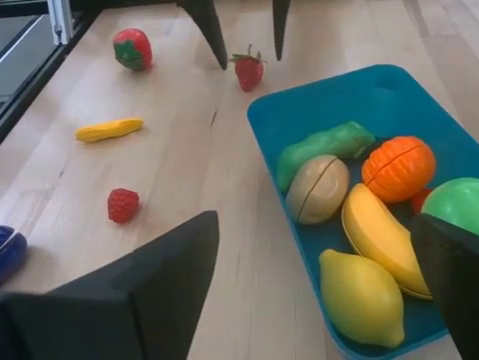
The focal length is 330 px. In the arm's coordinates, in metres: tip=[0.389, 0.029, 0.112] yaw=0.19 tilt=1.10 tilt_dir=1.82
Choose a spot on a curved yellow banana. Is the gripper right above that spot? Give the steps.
Curved yellow banana: at (378, 235)
Going straight down, the gripper lands at: (324, 344)
Error right in the image ≈ 0.039 m
Error up in the image ≈ 0.054 m
Image right, in the arm's axes = (cos(yaw), sin(yaw)) = (cos(0.19), sin(0.19)) = (0.982, 0.189)
Image up, in the arm's axes = (-sin(yaw), cos(yaw)) = (-0.189, 0.982)
Move = error right * image right + error up * image up = 0.039 * (0.982, 0.189) + 0.054 * (-0.189, 0.982) = (0.028, 0.060) m
Goal = tip + move = (0.389, 0.029) + (0.028, 0.060) = (0.417, 0.089) m
Distance to move = sqrt(0.028^2 + 0.060^2) = 0.066 m
Lined up (within 0.02 m)? 0.066 >= 0.02, so no
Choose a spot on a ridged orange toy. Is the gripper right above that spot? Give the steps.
Ridged orange toy: at (398, 168)
Going straight down, the gripper lands at: (324, 344)
Error right in the image ≈ 0.058 m
Error up in the image ≈ 0.096 m
Image right, in the arm's axes = (cos(yaw), sin(yaw)) = (cos(0.19), sin(0.19)) = (0.982, 0.189)
Image up, in the arm's axes = (-sin(yaw), cos(yaw)) = (-0.189, 0.982)
Move = error right * image right + error up * image up = 0.058 * (0.982, 0.189) + 0.096 * (-0.189, 0.982) = (0.039, 0.105) m
Goal = tip + move = (0.389, 0.029) + (0.039, 0.105) = (0.428, 0.134) m
Distance to move = sqrt(0.039^2 + 0.105^2) = 0.112 m
Lined up (within 0.02 m)? 0.112 >= 0.02, so no
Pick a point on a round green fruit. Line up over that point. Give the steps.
Round green fruit: at (466, 201)
Going straight down, the gripper lands at: (324, 344)
Error right in the image ≈ 0.081 m
Error up in the image ≈ 0.051 m
Image right, in the arm's axes = (cos(yaw), sin(yaw)) = (cos(0.19), sin(0.19)) = (0.982, 0.189)
Image up, in the arm's axes = (-sin(yaw), cos(yaw)) = (-0.189, 0.982)
Move = error right * image right + error up * image up = 0.081 * (0.982, 0.189) + 0.051 * (-0.189, 0.982) = (0.070, 0.065) m
Goal = tip + move = (0.389, 0.029) + (0.070, 0.065) = (0.459, 0.094) m
Distance to move = sqrt(0.070^2 + 0.065^2) = 0.096 m
Lined up to begin with (within 0.02 m)? 0.096 >= 0.02, so no
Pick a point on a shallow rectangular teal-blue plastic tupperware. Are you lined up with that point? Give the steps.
Shallow rectangular teal-blue plastic tupperware: at (375, 96)
Going straight down, the gripper lands at: (324, 344)
Error right in the image ≈ 0.054 m
Error up in the image ≈ 0.170 m
Image right, in the arm's axes = (cos(yaw), sin(yaw)) = (cos(0.19), sin(0.19)) = (0.982, 0.189)
Image up, in the arm's axes = (-sin(yaw), cos(yaw)) = (-0.189, 0.982)
Move = error right * image right + error up * image up = 0.054 * (0.982, 0.189) + 0.170 * (-0.189, 0.982) = (0.021, 0.177) m
Goal = tip + move = (0.389, 0.029) + (0.021, 0.177) = (0.410, 0.206) m
Distance to move = sqrt(0.021^2 + 0.177^2) = 0.178 m
Lined up (within 0.02 m)? 0.178 >= 0.02, so no
